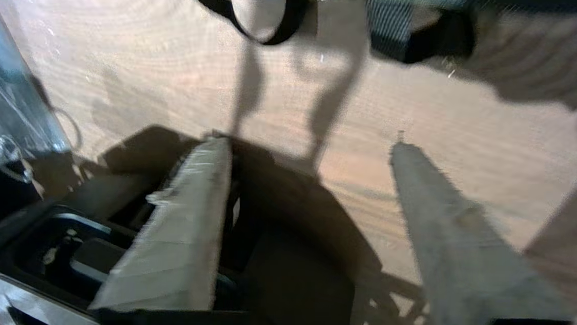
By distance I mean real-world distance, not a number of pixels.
* **the point at (246, 41) to the point at (74, 94) straight line:** 12.3 inches
* **the point at (85, 49) camera distance:** 17.0 inches
* **the point at (74, 94) depth value:** 19.5 inches
* **viewer distance to the point at (85, 164):** 23.5 inches
* **camera-nearest of the point at (512, 128) and the point at (53, 117):** the point at (512, 128)
